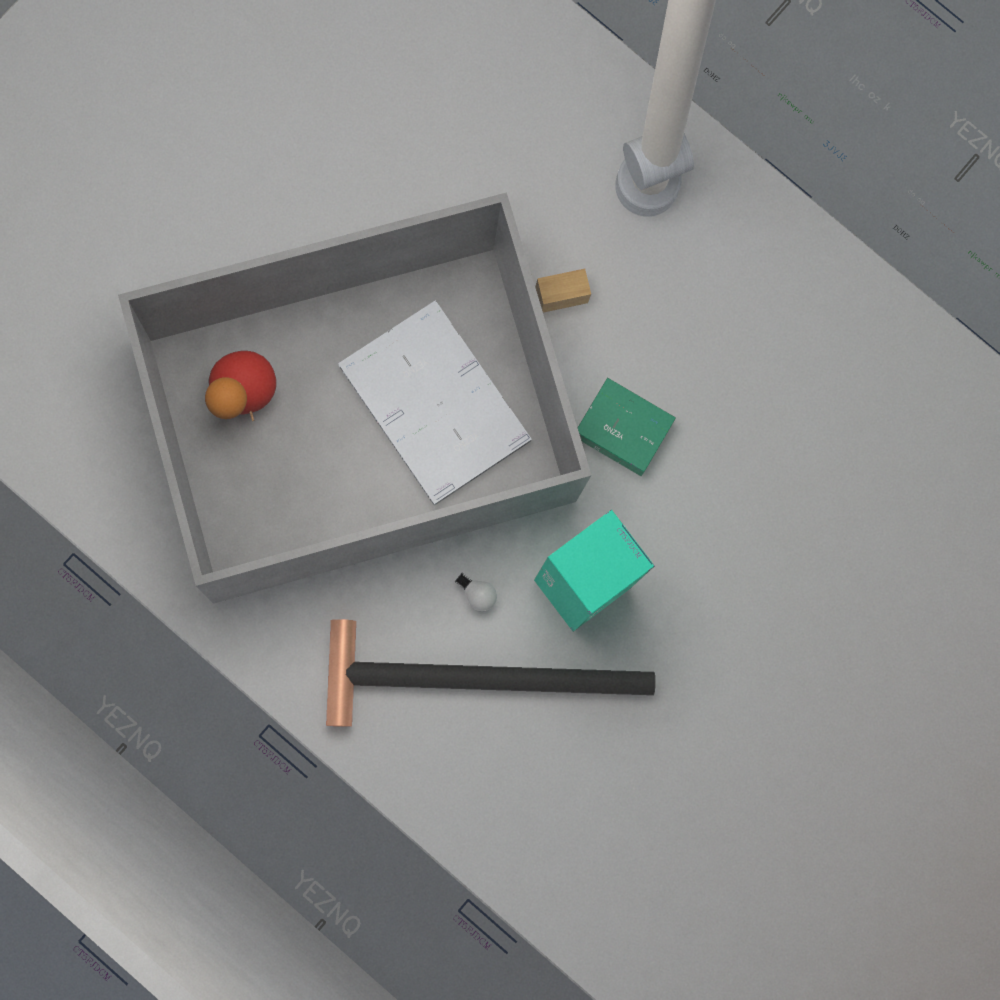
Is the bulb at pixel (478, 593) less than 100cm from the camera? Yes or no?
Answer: No.
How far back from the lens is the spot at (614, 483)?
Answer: 201cm.
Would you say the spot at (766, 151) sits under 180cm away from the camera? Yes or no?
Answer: No.
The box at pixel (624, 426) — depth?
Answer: 199cm.
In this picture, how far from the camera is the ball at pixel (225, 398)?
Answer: 189cm.
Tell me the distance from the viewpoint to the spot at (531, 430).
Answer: 201cm.
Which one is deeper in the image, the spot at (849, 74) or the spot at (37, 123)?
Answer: The spot at (849, 74).
